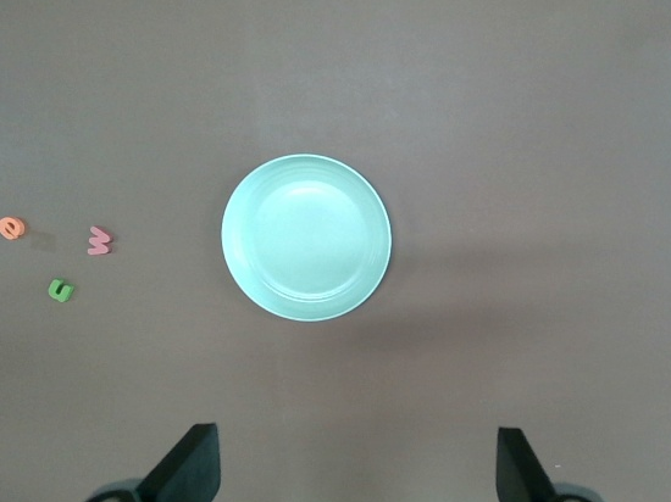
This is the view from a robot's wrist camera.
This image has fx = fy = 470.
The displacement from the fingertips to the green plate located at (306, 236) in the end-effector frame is 9 cm left, 5 cm up and 42 cm forward.
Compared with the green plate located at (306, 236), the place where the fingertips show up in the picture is lower.
